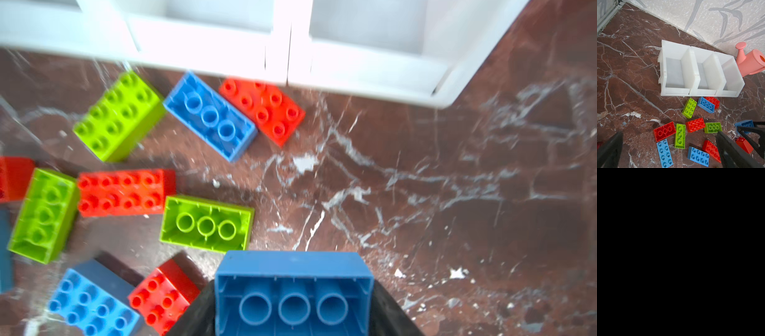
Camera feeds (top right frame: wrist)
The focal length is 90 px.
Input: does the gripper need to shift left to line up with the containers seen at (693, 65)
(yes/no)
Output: No
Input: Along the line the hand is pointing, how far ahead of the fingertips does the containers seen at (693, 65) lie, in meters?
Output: 0.270 m
